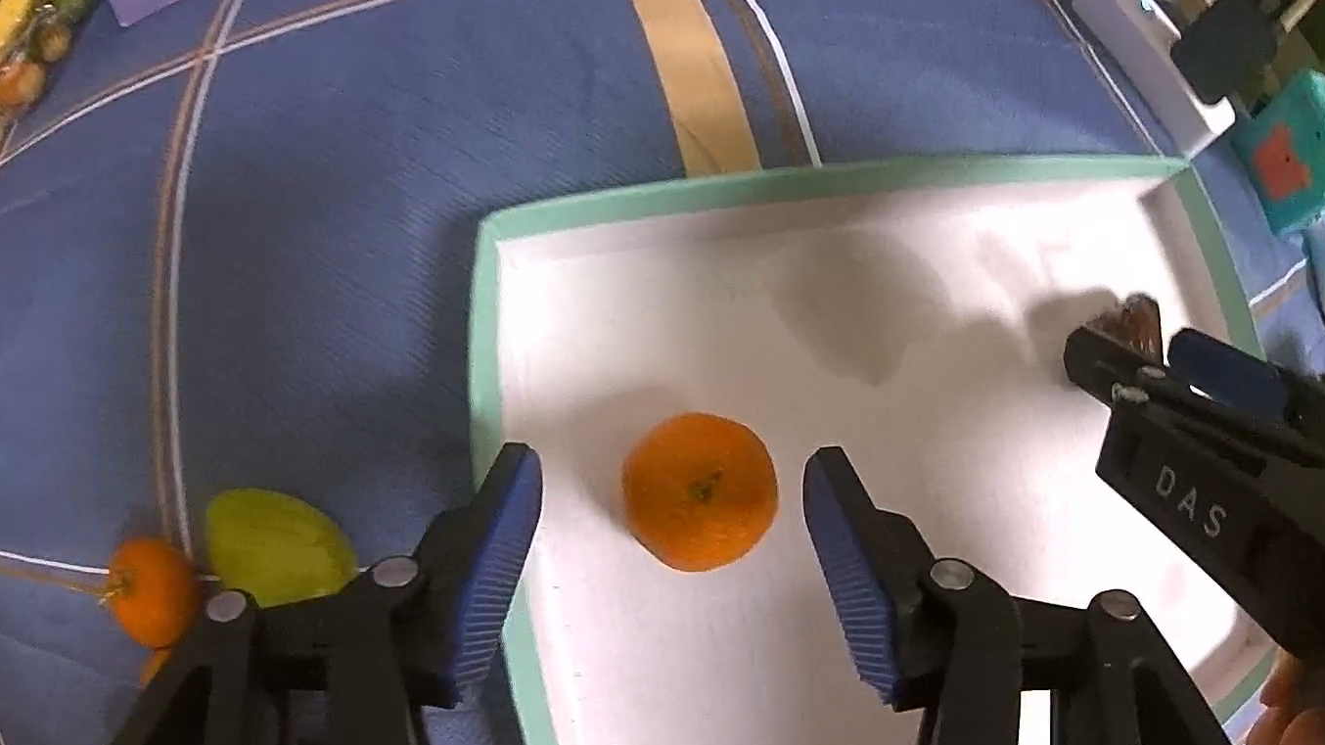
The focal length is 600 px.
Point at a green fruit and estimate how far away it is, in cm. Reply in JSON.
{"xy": [278, 551], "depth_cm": 11.5}
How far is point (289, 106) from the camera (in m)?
0.191
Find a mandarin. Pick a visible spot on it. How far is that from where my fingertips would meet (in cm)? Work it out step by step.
Where the fingertips would meet: at (664, 453), depth ≈ 13.1 cm
Mandarin: at (703, 476), depth ≈ 12.8 cm
Forward = object depth - fingertip depth = 12.8 - 13.1 = -0.3 cm
Right of the fingertips ≈ 0.9 cm
Down from the fingertips ≈ 0.5 cm
Distance = √(forward² + right² + down²) = √((-0.3)² + 0.9² + 0.5²) = 1.1 cm
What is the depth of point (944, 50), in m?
0.221
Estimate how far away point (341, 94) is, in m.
0.193
